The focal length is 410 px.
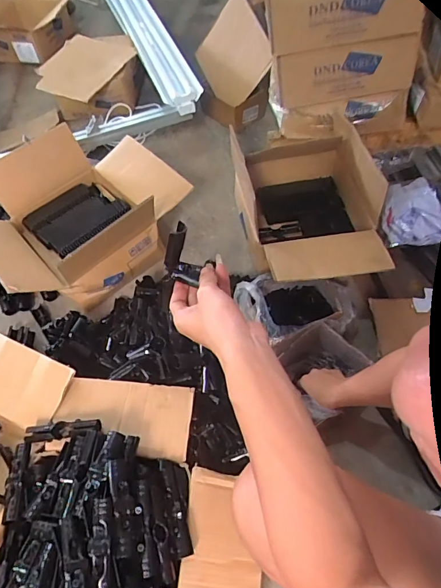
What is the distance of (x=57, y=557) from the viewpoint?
0.591m

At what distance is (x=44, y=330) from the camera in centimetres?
102.2

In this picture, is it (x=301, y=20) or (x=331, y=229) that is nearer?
(x=301, y=20)

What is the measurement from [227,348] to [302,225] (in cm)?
75.4

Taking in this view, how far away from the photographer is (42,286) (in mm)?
914

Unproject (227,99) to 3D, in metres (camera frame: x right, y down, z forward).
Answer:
(0.021, -0.631, 1.323)

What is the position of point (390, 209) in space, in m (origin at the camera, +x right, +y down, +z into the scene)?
(0.421, -0.209, 1.008)

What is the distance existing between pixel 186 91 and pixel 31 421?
0.977 m

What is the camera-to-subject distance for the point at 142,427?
75.3 cm

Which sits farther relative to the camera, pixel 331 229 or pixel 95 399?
pixel 331 229

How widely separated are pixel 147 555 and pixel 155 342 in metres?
0.357

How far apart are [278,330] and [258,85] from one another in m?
0.873

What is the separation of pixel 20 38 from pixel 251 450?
1.860 metres

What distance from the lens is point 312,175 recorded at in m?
1.197

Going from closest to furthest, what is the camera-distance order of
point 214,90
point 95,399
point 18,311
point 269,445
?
1. point 269,445
2. point 95,399
3. point 18,311
4. point 214,90

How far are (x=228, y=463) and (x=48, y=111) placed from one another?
132.8 centimetres

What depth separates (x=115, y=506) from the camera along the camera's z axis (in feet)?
1.992

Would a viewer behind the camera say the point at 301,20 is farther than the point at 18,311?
No

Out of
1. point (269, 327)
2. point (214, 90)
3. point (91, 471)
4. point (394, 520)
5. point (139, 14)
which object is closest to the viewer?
point (394, 520)

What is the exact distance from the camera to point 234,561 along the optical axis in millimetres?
647

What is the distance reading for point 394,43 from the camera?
34.63 inches

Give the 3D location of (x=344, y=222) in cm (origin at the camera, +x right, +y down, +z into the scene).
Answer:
(32.5, -18.7, 107.2)

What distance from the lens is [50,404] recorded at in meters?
0.767
